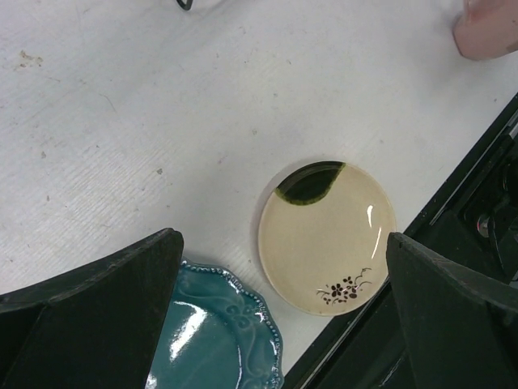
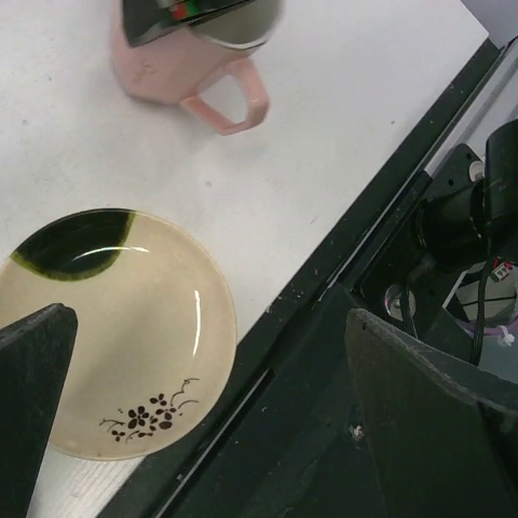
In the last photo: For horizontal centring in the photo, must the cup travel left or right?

Right

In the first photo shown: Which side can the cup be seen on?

Right

